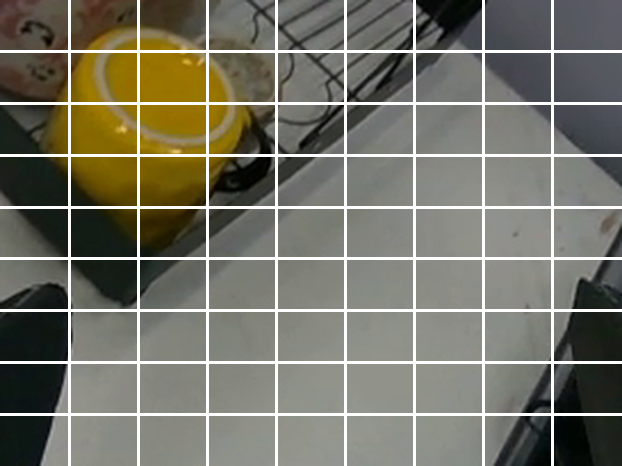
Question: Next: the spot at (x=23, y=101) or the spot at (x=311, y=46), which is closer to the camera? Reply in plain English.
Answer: Of the spot at (x=23, y=101) and the spot at (x=311, y=46), the camera is closer to the spot at (x=23, y=101).

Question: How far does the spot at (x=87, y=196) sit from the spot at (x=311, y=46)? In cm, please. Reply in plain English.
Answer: distance from the spot at (x=311, y=46) to the spot at (x=87, y=196) is roughly 27.0 cm

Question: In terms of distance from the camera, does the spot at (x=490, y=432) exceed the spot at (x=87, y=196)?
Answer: yep

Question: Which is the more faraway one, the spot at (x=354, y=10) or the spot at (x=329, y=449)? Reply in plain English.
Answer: Checking the spot at (x=354, y=10) against the spot at (x=329, y=449), the farther from the camera turns out to be the spot at (x=354, y=10).

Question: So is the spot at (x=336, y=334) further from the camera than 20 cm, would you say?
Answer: yep

